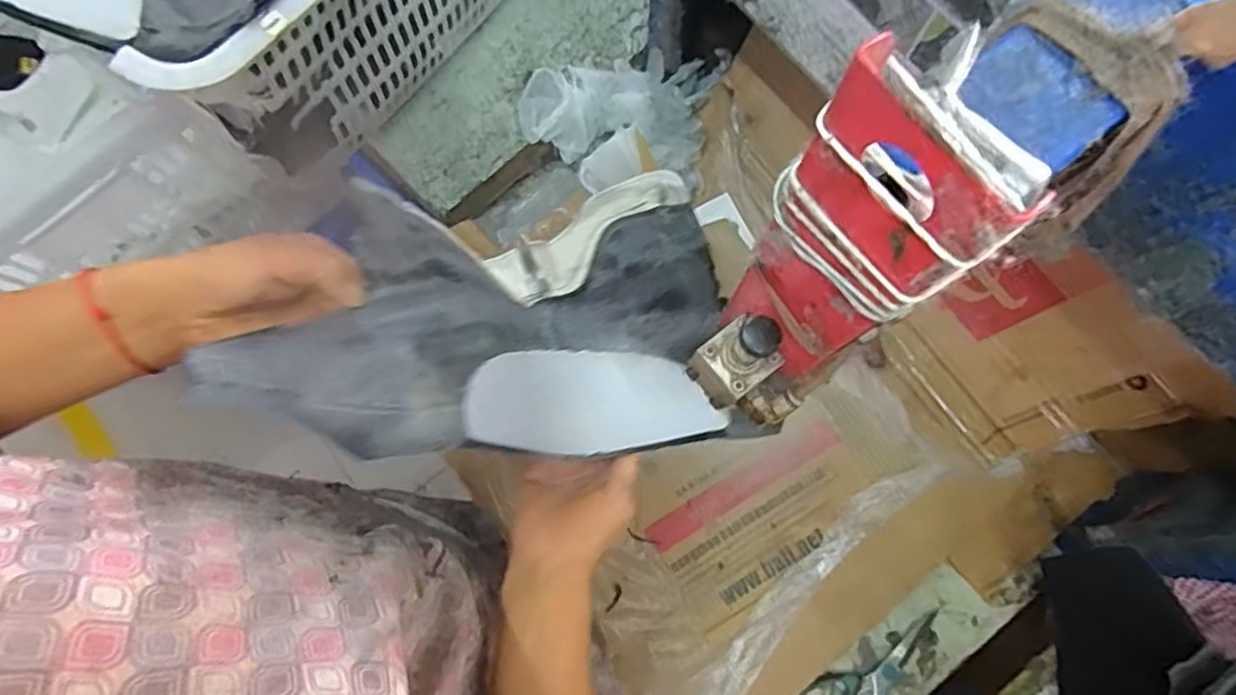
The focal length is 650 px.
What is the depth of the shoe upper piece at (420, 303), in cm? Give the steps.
Edge pixels: (186, 364), (721, 303)
Actual span ≈ 34.5 cm
Span in the image = sqrt((721 - 186)^2 + (364 - 303)^2) = 538 px
Depth = focal length * actual span / span in the image = 650 * 34.5 / 538 = 41.7 cm
